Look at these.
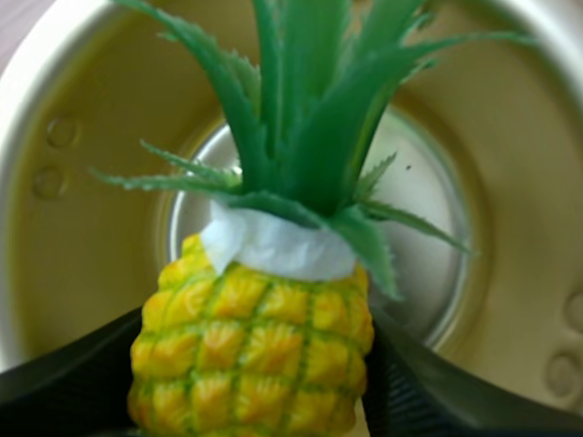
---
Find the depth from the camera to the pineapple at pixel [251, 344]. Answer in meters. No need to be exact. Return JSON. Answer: {"value_m": 0.08}
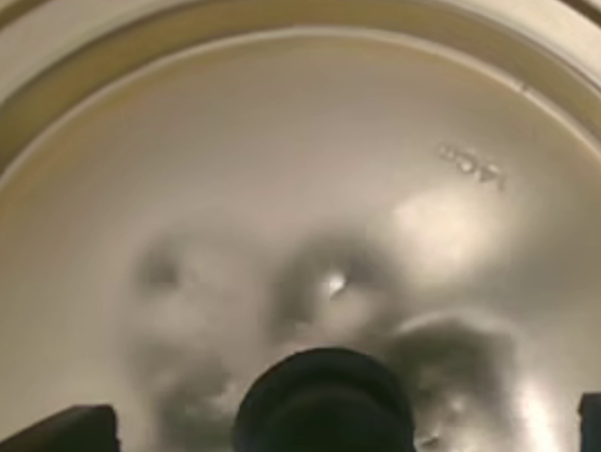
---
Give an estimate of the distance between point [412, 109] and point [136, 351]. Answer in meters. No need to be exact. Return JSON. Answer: {"value_m": 0.06}
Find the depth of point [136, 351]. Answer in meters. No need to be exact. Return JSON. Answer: {"value_m": 0.15}
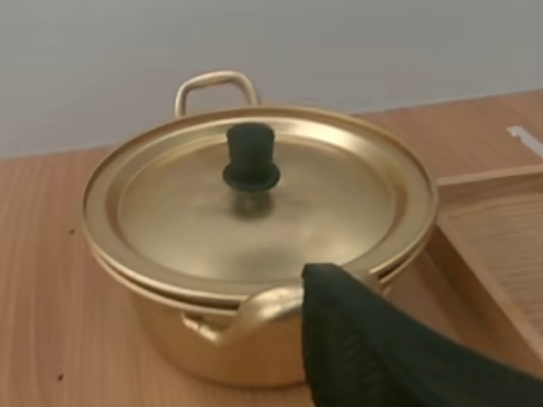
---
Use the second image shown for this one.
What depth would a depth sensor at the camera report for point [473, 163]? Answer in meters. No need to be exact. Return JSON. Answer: {"value_m": 0.15}
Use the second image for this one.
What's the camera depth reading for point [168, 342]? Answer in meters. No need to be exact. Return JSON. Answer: {"value_m": 0.15}
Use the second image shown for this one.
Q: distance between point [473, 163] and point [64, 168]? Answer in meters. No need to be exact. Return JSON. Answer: {"value_m": 0.07}
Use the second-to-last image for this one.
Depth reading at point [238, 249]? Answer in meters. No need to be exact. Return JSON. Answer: {"value_m": 0.15}
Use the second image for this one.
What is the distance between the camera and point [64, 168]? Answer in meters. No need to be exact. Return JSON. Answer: {"value_m": 0.15}
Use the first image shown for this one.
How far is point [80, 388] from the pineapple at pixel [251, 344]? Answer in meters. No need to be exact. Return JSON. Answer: {"value_m": 0.04}
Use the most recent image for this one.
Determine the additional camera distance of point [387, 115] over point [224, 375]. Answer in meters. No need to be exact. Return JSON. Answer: {"value_m": 0.25}
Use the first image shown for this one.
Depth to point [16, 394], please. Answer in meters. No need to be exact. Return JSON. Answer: {"value_m": 0.07}
